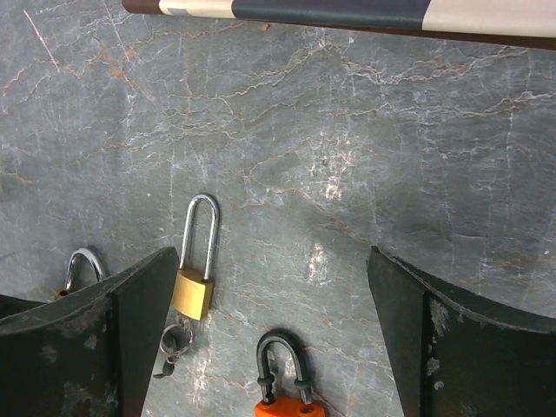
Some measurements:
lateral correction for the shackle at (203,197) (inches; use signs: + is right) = -1.7
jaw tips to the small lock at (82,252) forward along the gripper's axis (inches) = 3.3
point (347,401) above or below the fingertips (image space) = below
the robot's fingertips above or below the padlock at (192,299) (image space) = above
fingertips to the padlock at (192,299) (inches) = 3.7
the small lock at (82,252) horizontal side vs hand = left
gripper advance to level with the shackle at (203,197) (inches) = 2.5
